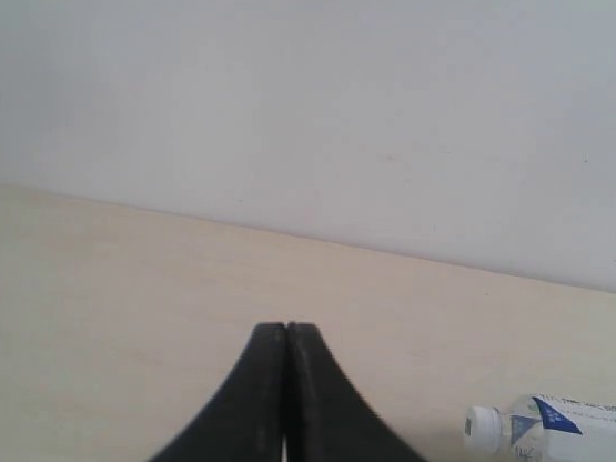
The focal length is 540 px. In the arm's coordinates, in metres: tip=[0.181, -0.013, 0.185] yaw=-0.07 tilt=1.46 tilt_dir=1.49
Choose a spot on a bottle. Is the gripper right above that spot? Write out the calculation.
Bottle: at (559, 442)
Where the gripper would land: below the picture
Gap right in the picture ≈ 0.215 m
Gap up in the picture ≈ 0.169 m
Picture right, in the arm's axes = (cos(yaw), sin(yaw)) = (cos(-0.07), sin(-0.07)) = (0.998, -0.070)
Picture up, in the arm's axes = (-sin(yaw), cos(yaw)) = (0.070, 0.998)
Move = gap right · picture right + gap up · picture up = 0.215 · (0.998, -0.070) + 0.169 · (0.070, 0.998) = (0.226, 0.154) m
Target = tip + move = (0.181, -0.013) + (0.226, 0.154) = (0.407, 0.141) m
Length of the move = √(0.226² + 0.154²) = 0.273 m
Lined up (within 0.02 m)? 0.273 ≥ 0.02, so no
